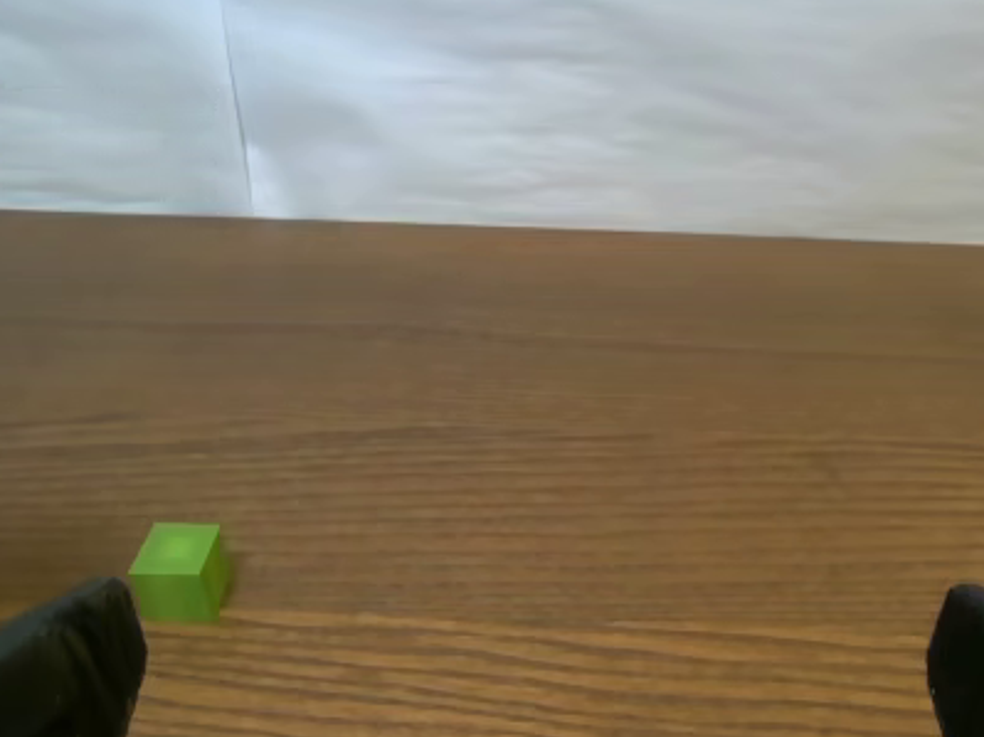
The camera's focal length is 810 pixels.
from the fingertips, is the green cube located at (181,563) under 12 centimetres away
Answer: No
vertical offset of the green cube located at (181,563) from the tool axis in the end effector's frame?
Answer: 12.8 centimetres down
